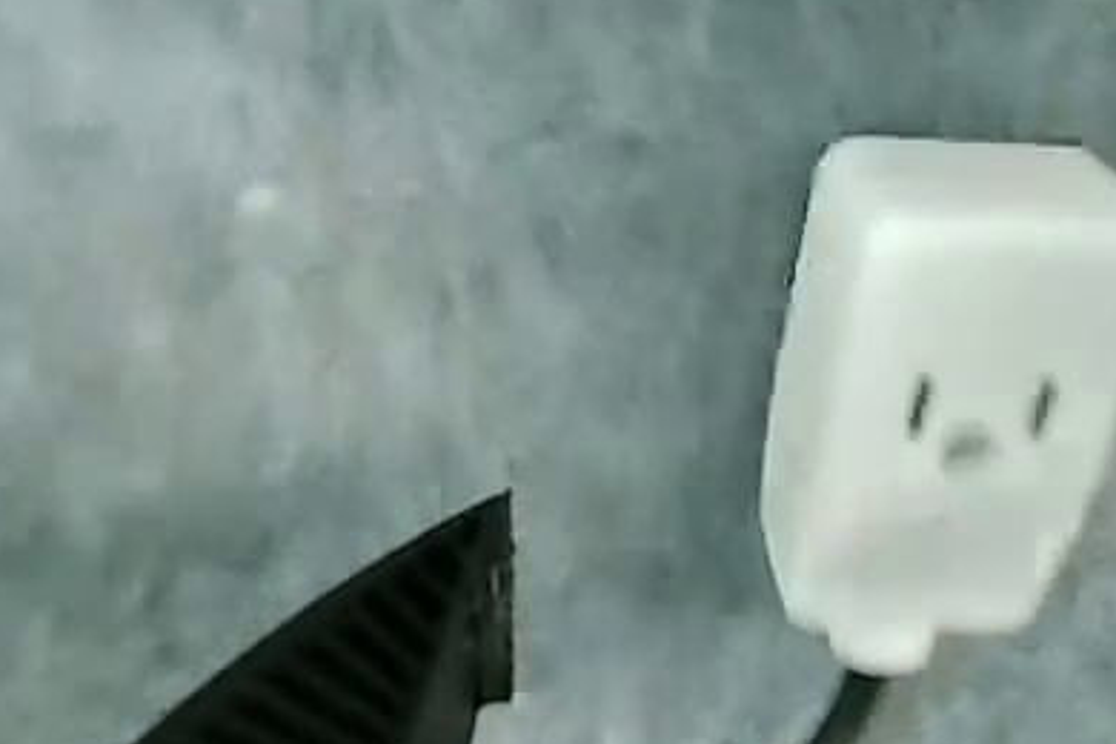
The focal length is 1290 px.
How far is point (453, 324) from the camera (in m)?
0.14
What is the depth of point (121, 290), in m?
0.14
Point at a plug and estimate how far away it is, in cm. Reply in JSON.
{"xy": [982, 284], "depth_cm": 11.8}
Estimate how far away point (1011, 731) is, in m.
0.18
